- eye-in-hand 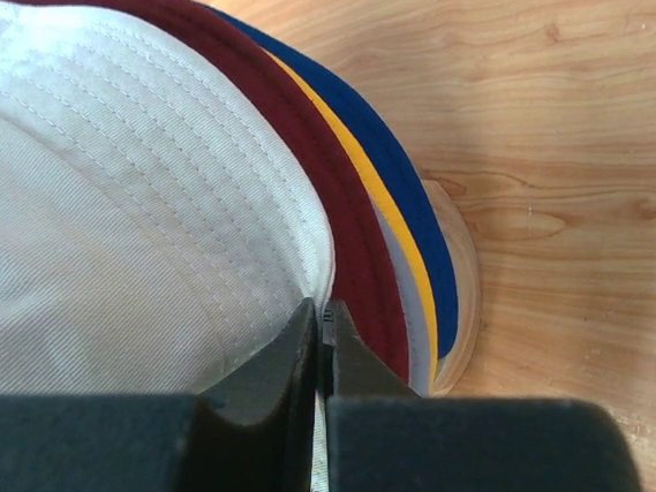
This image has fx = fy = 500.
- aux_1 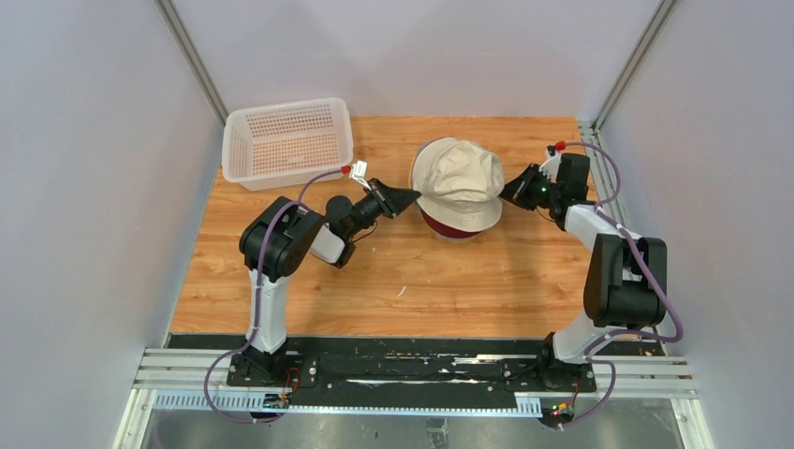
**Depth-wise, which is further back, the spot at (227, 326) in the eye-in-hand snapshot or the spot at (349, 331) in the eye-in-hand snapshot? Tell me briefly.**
The spot at (227, 326) in the eye-in-hand snapshot, by depth.

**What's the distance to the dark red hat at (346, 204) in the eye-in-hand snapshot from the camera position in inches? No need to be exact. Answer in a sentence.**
The camera is 6 inches from the dark red hat at (346, 204) in the eye-in-hand snapshot.

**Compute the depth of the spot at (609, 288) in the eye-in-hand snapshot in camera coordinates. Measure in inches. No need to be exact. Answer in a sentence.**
The depth is 8 inches.

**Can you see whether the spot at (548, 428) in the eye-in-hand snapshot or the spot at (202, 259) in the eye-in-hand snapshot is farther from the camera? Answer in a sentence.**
That would be the spot at (202, 259) in the eye-in-hand snapshot.

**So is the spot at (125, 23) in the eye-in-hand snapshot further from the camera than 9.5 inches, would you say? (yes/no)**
no

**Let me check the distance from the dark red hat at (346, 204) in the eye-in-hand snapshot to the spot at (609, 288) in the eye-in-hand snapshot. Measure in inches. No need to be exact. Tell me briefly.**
approx 5 inches

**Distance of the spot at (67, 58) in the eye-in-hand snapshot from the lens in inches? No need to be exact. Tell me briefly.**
Depth: 6 inches.

